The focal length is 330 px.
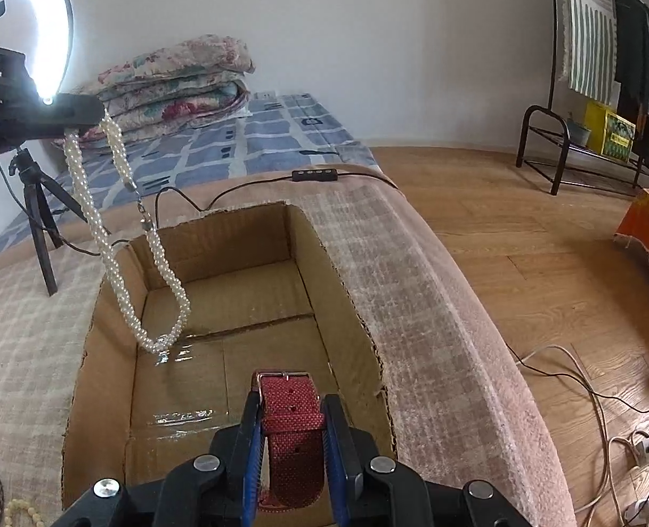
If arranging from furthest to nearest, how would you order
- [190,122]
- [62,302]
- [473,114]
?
1. [473,114]
2. [190,122]
3. [62,302]

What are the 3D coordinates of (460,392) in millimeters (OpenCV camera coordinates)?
(95, 84, 199)

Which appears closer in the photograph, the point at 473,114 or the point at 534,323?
the point at 534,323

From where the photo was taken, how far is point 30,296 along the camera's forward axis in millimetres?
317

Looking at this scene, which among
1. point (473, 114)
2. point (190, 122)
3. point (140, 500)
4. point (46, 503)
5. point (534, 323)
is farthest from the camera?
point (473, 114)

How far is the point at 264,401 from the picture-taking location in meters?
0.10

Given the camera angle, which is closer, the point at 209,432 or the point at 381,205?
the point at 209,432

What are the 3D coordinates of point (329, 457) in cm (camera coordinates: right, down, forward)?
(0.3, 5.7, 8.5)

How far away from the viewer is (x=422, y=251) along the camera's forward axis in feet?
1.05

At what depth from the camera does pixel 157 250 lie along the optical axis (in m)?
0.20

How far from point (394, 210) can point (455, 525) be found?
369mm

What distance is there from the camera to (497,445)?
165 mm

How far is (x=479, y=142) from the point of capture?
166.4 cm

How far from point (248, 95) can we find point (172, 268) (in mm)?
883

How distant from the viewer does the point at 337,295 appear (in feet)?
0.70

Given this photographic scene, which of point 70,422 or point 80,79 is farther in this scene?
point 80,79

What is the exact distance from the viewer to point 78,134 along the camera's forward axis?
130 millimetres

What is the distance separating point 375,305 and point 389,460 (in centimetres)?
20.1

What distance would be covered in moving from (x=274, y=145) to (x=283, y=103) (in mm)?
604

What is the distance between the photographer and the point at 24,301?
30.7 cm

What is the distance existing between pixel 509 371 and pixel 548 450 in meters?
0.08

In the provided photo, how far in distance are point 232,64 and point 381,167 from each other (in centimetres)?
77.8

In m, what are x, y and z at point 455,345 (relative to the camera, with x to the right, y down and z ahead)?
(0.100, 0.058, 0.227)
